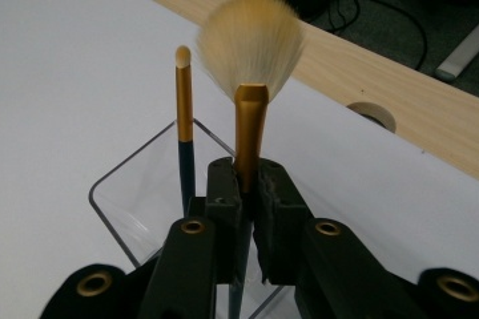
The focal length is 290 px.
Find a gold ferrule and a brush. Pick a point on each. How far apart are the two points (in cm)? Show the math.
Gold ferrule: at (252, 93), depth ≈ 8.6 cm
Brush: at (184, 142), depth ≈ 14.1 cm
Offset across the image ≈ 2.8 cm
Depth offset = 14.1 − 8.6 = 5.5 cm
Total distance = √(offset across the image² + depth offset²) = √(2.8² + 5.5²) = 6.2 cm
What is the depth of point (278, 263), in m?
0.08
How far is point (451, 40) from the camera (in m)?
1.20
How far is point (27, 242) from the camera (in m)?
0.23
